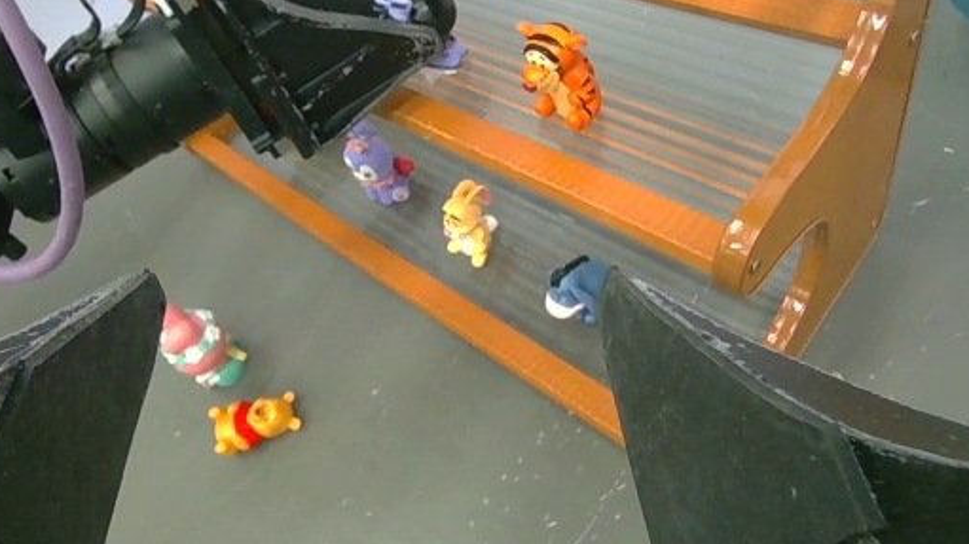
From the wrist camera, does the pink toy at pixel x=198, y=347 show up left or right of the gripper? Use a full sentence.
To grasp the pink toy at pixel x=198, y=347, the jaws have to slide left.
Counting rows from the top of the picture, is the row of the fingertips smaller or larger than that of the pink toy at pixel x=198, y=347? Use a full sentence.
The row number is smaller for the fingertips.
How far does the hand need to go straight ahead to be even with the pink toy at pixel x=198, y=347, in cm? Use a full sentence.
The approach depth from the fingertips to the pink toy at pixel x=198, y=347 is about 14.5 cm.
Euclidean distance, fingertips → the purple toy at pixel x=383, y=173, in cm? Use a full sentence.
The purple toy at pixel x=383, y=173 sits 35.9 cm from the gripper's fingertips.
